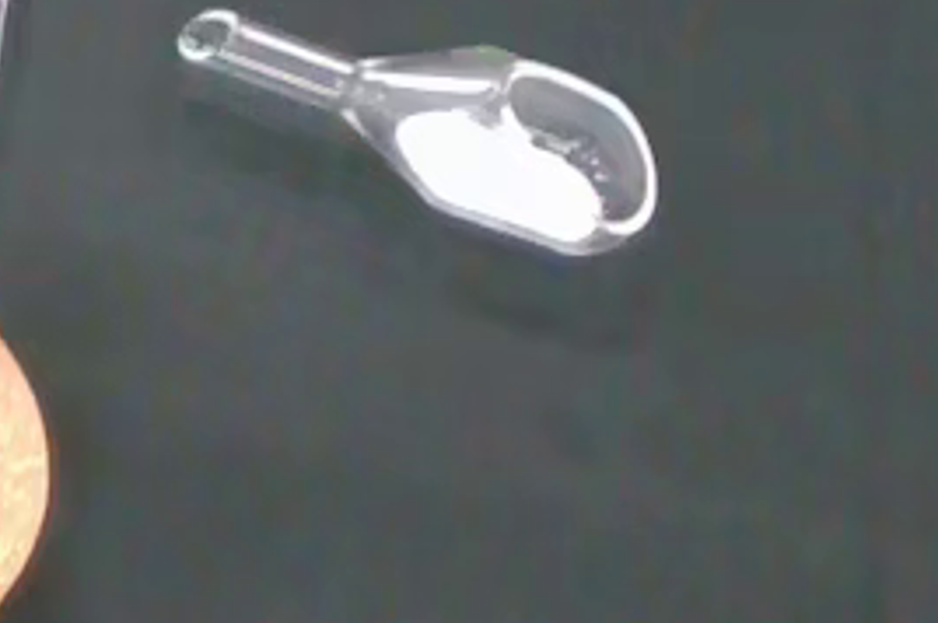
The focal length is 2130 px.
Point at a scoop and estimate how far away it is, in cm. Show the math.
Position in the image: (484, 127)
Edges: (180, 36), (655, 194)
Span in the image = sqrt((655 - 180)**2 + (194 - 36)**2) = 501 px
True span ~ 10.8 cm
Distance from the camera = focal length * true span / span in the image = 2130 * 10.8 / 501 = 45.9 cm
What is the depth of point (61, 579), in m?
0.401
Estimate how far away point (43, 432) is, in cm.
40.8
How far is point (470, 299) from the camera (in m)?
0.457
